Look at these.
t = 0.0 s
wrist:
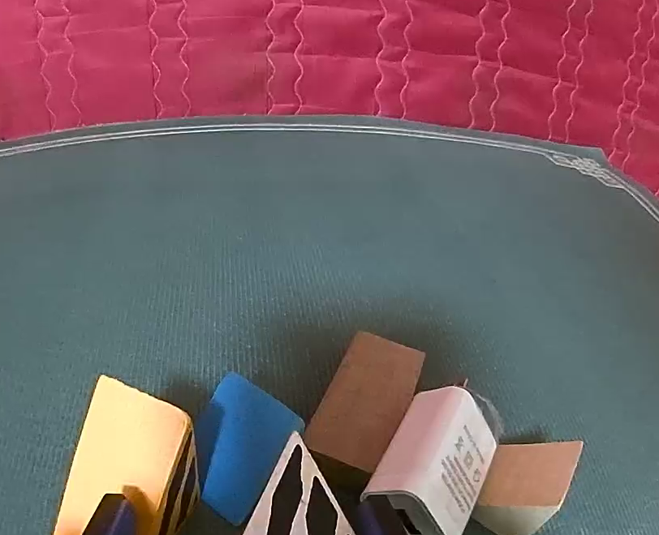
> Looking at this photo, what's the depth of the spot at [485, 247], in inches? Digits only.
11.3
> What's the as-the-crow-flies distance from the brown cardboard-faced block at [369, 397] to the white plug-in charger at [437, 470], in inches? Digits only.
1.7
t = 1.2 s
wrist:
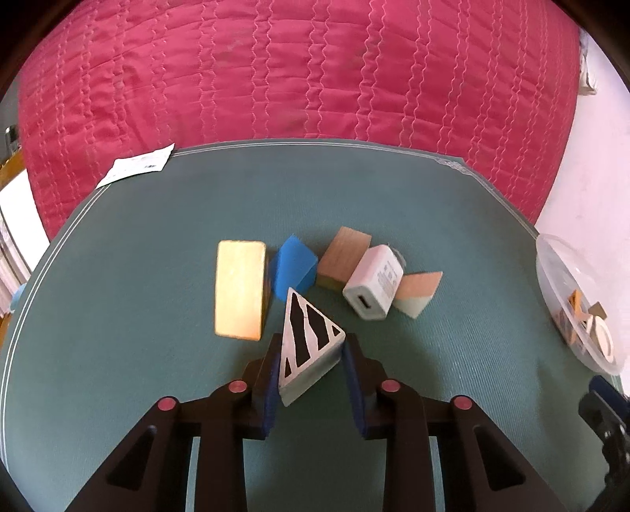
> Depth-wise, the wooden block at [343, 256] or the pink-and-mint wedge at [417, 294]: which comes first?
pink-and-mint wedge
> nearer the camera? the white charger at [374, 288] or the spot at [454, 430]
spot at [454, 430]
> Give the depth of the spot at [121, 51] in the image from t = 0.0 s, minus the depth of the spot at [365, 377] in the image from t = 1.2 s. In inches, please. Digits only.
11.8
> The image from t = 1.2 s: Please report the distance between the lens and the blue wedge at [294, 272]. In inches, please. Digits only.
6.3
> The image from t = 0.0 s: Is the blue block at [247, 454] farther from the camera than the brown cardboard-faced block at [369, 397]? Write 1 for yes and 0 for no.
0
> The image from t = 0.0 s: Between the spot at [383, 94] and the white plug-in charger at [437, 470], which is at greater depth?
spot at [383, 94]
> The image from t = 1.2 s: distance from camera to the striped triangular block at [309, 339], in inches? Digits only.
4.3
